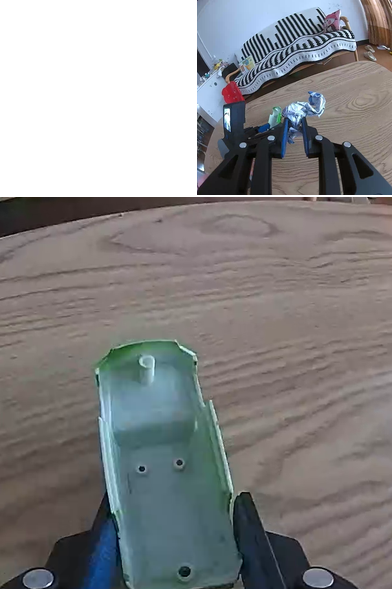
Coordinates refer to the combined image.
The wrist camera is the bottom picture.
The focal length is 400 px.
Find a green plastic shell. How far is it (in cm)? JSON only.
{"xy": [165, 466], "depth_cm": 11.7}
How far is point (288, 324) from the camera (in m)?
0.192
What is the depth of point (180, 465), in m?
0.117
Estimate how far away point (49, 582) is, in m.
0.077
